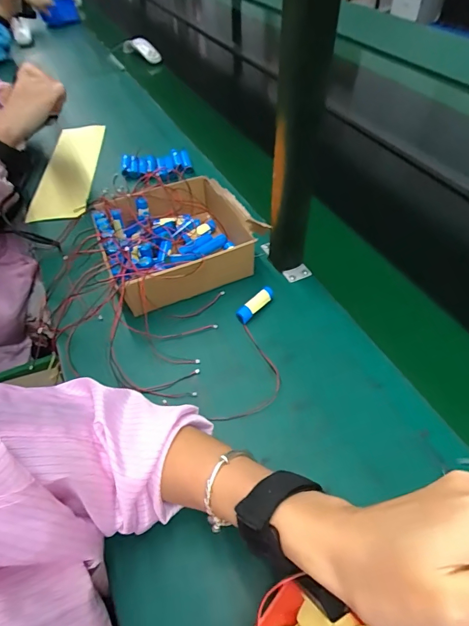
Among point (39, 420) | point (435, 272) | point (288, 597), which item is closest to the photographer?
point (39, 420)

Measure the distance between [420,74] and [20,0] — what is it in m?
1.42

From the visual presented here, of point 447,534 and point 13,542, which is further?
point 13,542

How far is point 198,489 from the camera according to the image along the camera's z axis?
0.29 meters

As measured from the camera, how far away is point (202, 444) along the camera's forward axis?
1.012 feet

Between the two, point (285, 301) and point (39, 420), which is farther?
point (285, 301)

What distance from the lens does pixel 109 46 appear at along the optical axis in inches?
49.92

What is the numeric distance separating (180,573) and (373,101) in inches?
69.56

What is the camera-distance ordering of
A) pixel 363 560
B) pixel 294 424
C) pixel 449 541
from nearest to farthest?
pixel 449 541 < pixel 363 560 < pixel 294 424

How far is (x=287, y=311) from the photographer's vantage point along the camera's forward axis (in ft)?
1.79

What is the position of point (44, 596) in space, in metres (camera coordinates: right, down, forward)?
(-0.116, 0.173, 0.229)

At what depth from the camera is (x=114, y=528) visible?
30.4cm

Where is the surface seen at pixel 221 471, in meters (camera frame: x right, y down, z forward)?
(-0.009, 0.118, 0.277)

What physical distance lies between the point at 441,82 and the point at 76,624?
180.2 centimetres

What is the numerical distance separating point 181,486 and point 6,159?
1.777ft

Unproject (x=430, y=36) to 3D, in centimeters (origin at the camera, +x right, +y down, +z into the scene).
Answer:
(66.9, -94.3, 124.3)

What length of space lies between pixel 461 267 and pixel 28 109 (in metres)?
1.15

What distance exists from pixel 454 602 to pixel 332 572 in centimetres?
6.5

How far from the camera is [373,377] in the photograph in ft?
1.61

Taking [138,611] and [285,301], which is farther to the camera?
[285,301]

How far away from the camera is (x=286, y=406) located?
1.472 ft

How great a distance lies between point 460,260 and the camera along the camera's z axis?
3.560 ft

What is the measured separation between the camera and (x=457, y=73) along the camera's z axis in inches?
51.98
